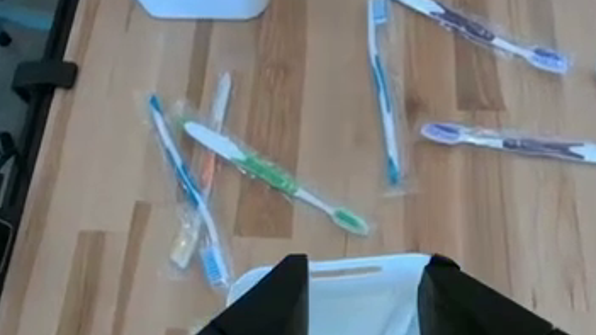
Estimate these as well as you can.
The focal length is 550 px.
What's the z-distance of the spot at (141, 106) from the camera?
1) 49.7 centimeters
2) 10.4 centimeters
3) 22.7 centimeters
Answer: 1) 49.7 centimeters
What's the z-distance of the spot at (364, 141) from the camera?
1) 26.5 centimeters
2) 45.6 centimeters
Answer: 2) 45.6 centimeters
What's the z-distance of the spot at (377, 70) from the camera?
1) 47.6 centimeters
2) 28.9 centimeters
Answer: 1) 47.6 centimeters
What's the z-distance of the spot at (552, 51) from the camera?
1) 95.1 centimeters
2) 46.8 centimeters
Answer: 2) 46.8 centimeters
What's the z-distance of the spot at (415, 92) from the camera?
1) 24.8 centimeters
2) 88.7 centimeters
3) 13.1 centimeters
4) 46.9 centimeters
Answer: 4) 46.9 centimeters
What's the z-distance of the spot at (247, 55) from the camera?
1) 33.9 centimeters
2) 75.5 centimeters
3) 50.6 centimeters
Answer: 3) 50.6 centimeters
